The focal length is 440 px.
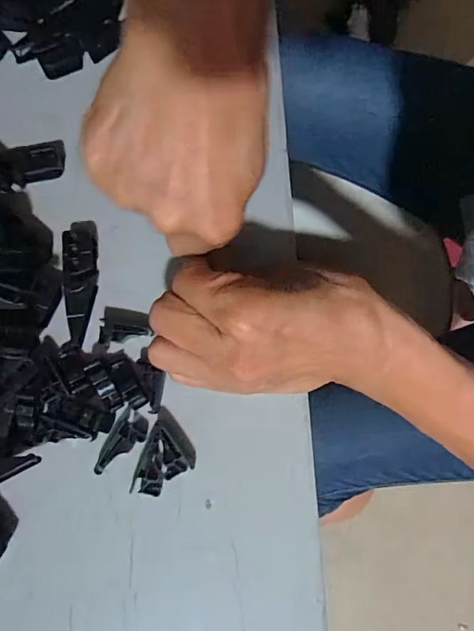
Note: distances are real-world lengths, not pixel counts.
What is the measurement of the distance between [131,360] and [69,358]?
0.109ft

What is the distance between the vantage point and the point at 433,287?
646mm

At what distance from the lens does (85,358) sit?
24.2 cm

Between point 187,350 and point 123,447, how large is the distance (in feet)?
0.221

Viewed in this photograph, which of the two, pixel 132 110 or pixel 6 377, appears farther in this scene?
pixel 6 377

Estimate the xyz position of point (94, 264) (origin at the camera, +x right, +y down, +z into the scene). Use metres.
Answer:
(-0.080, -0.029, 0.248)

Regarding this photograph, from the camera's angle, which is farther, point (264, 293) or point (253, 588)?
point (253, 588)

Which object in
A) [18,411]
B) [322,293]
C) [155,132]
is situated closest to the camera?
[155,132]

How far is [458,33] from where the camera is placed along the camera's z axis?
1081mm

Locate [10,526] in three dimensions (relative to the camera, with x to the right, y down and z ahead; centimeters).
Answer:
(-11.3, 10.5, 22.0)

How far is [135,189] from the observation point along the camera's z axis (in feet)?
0.611

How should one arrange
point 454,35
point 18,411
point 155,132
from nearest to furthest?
1. point 155,132
2. point 18,411
3. point 454,35

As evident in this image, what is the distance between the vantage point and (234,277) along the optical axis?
0.636 ft

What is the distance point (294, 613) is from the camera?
0.220m

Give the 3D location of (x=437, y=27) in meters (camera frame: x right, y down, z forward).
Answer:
(0.494, -0.711, 1.086)

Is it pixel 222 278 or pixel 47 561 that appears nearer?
pixel 222 278

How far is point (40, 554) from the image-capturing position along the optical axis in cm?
23.1

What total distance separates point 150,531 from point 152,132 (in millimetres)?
199

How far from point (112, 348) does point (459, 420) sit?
0.636 ft

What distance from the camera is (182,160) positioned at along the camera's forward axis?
182 millimetres

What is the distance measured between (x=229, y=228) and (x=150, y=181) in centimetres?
4.0

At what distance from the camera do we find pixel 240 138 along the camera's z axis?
0.187 meters

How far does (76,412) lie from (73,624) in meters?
0.102
